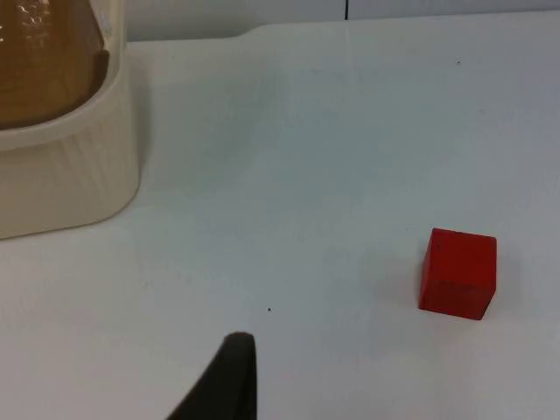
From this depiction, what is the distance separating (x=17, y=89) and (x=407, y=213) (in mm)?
333

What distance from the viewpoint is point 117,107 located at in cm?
43.0

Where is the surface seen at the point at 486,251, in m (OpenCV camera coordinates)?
(0.156, 0.020, 0.402)

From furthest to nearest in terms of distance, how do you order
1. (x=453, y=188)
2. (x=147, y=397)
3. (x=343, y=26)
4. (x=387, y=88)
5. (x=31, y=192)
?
(x=343, y=26)
(x=387, y=88)
(x=453, y=188)
(x=31, y=192)
(x=147, y=397)

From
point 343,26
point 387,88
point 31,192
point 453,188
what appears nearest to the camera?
point 31,192

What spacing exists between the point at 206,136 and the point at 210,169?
53 mm

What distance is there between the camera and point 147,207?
505 mm

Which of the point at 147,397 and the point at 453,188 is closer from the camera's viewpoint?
the point at 147,397

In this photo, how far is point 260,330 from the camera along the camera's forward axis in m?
0.41

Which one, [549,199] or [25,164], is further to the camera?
[549,199]

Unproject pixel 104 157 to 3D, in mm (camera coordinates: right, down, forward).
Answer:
(-145, -57, 445)

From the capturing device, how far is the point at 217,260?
0.46m

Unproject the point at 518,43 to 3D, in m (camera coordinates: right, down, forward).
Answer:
(0.298, -0.227, 0.672)

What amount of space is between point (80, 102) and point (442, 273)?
0.30m

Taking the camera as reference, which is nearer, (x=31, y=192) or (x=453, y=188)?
(x=31, y=192)

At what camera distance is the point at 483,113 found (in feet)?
1.91

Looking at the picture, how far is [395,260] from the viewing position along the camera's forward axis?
454 mm

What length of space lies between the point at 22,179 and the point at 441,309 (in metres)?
0.34

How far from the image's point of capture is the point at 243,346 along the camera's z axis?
10.7 cm

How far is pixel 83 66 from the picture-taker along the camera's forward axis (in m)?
0.41

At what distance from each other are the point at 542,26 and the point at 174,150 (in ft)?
1.65

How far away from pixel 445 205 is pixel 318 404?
0.23 meters

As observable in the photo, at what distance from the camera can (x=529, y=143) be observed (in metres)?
0.55
